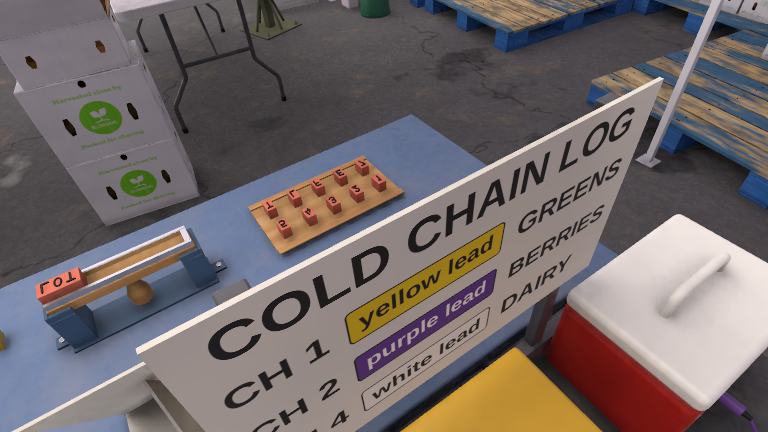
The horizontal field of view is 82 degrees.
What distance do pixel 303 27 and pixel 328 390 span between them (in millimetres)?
3675

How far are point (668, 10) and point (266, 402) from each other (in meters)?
4.159

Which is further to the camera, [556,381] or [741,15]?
[741,15]

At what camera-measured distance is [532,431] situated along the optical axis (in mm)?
463

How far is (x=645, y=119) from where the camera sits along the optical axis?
1.281ft

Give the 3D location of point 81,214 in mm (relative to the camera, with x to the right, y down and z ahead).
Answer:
(-1412, -7, 2079)

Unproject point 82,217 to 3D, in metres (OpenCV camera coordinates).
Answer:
(-1.397, 0.007, 2.063)

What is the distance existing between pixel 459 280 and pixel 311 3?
4152 mm

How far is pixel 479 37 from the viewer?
323.0 centimetres

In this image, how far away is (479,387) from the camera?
0.500 metres

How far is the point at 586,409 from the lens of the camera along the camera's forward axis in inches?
23.31

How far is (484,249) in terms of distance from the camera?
354mm

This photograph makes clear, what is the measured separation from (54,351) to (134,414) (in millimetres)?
203

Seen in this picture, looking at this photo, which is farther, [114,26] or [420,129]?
[114,26]

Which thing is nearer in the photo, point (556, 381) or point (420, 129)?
point (556, 381)

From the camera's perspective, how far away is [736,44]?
260.9 centimetres

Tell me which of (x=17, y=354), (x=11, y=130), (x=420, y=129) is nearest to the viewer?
(x=17, y=354)

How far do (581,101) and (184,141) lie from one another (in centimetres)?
224.1

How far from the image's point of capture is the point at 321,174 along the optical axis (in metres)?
0.970

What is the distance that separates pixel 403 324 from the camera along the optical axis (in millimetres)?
347

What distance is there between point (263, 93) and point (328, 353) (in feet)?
9.032

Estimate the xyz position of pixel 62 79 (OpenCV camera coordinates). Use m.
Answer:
(-1.150, -0.488, 1.593)

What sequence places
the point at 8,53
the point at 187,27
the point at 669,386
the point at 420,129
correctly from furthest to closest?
1. the point at 187,27
2. the point at 8,53
3. the point at 420,129
4. the point at 669,386
